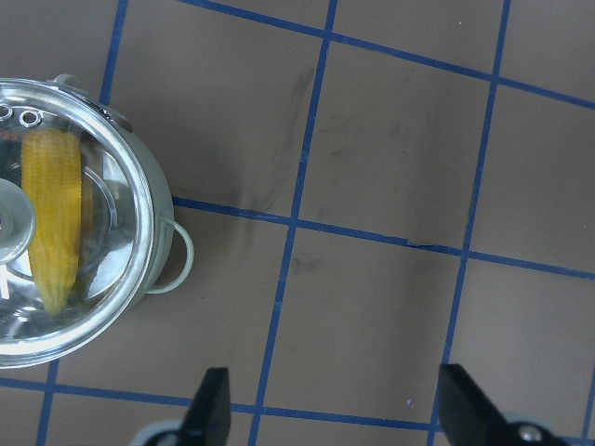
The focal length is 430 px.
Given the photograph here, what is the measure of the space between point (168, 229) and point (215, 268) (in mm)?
109

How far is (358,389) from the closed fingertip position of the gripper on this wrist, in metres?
0.43

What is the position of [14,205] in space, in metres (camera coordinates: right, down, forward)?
(-0.222, -0.011, 0.329)

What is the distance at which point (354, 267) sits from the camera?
55.2 centimetres

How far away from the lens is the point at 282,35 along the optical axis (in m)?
0.53

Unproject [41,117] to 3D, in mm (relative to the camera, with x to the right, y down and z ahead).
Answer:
(-237, -93, 387)

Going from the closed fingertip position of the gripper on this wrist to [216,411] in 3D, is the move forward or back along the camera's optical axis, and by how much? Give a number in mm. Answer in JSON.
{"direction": "back", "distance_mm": 34}

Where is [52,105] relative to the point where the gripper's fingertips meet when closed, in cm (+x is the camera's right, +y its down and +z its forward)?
(-22.9, -16.0, 21.3)

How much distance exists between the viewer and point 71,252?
0.42m

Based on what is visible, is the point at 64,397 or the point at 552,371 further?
the point at 552,371

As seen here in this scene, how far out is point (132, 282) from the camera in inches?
14.91

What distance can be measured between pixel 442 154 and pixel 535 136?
0.461 feet

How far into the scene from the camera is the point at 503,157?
58.2cm

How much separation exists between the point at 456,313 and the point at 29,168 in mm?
524

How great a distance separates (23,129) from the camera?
40.0cm

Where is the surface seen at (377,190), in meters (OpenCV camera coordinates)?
(0.096, -0.039, 0.554)

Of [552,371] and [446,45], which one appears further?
[552,371]

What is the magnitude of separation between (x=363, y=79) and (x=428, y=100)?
0.300 feet

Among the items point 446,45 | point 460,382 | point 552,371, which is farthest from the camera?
point 552,371

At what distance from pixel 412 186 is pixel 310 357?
25.6cm

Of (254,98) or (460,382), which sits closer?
(460,382)

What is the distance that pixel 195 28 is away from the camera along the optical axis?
510mm

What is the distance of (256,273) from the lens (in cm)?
53.1

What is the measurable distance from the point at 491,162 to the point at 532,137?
0.07 metres

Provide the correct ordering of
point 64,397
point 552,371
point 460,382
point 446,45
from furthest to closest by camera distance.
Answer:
point 552,371 > point 446,45 > point 64,397 > point 460,382

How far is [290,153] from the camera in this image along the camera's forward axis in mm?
533

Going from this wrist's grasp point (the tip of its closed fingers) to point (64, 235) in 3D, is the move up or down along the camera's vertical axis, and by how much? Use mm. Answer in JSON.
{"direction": "up", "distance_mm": 45}
